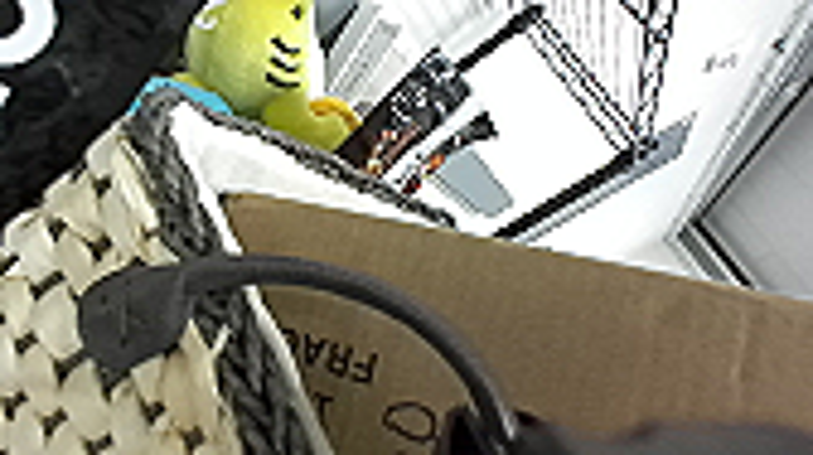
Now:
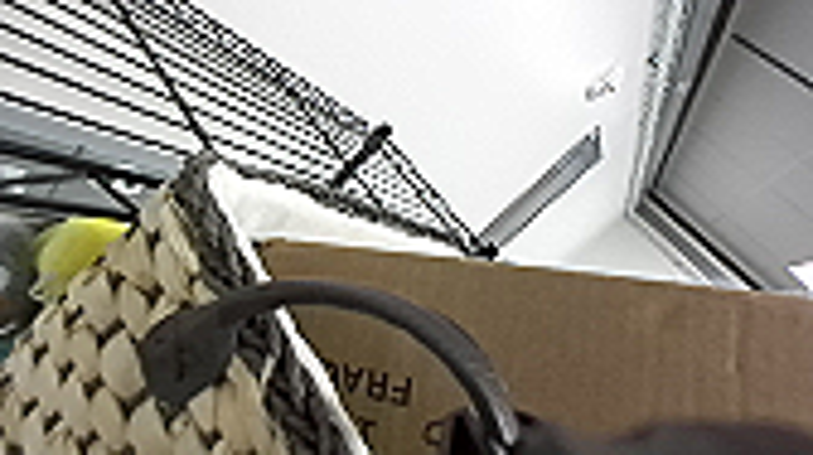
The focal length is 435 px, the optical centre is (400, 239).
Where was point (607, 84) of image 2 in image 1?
[732, 56]
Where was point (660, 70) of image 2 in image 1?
[783, 59]
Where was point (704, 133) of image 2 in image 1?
[782, 158]
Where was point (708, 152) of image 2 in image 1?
[781, 180]
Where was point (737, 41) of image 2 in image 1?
out of view
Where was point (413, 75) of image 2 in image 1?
out of view
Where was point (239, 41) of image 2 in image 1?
out of view
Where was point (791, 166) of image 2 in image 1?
out of view
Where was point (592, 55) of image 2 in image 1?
[735, 12]
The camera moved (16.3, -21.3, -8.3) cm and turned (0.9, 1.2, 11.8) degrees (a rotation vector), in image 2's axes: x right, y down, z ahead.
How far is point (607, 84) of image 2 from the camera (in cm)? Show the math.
Match in image 1: (732, 56)
Lens distortion: small
With the camera's turn undone = (732, 56) rotated by (-0.9, -1.2, -11.8) degrees = (673, 5)
Parallax in y = 5 − 84 = -79 px
Pixels from centre = 5 − 239 = -234 px
Depth = (focal length × move down − pixels from centre × move ahead) / parallax = (435 × (-21.3) − (-234) × (-8.3)) / (-79) = (-9265.5 − 1942.2) / (-79) = -11207.7 / (-79) = 141.9 cm
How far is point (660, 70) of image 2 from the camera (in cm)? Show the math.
Match in image 1: (783, 59)
Lens distortion: small
With the camera's turn undone = (783, 59) rotated by (-0.9, -1.2, -11.8) degrees = (722, -2)
Parallax in y = -2 − 70 = -72 px
Pixels from centre = -2 − 239 = -241 px
Depth = (focal length × move down − pixels from centre × move ahead) / parallax = (435 × (-21.3) − (-241) × (-8.3)) / (-72) = (-9265.5 − 2000.3) / (-72) = -11265.8 / (-72) = 156.5 cm
